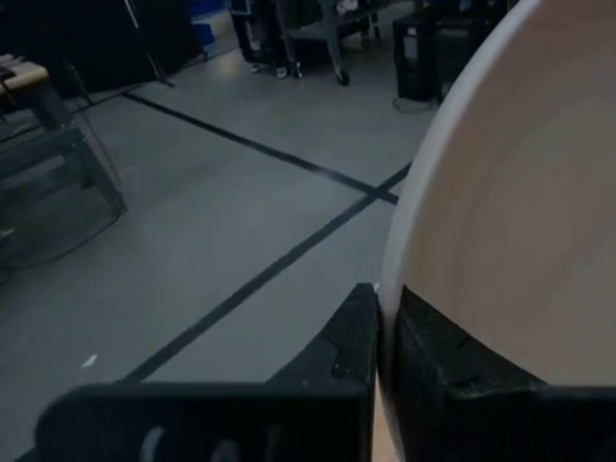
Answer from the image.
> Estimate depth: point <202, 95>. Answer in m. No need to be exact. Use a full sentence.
Seen from the camera, point <202, 95> lies at a depth of 4.08 metres.
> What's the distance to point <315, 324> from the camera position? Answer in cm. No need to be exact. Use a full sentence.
Point <315, 324> appears at a camera distance of 163 centimetres.
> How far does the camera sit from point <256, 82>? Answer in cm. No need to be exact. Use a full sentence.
In camera coordinates, point <256, 82> has a depth of 409 centimetres.
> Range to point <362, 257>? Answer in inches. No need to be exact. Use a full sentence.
Along the camera's viewing axis, point <362, 257> is 74 inches out.
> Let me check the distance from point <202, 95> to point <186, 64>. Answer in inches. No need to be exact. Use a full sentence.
The Euclidean distance from point <202, 95> to point <186, 64> measures 40 inches.
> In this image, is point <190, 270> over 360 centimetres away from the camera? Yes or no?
no
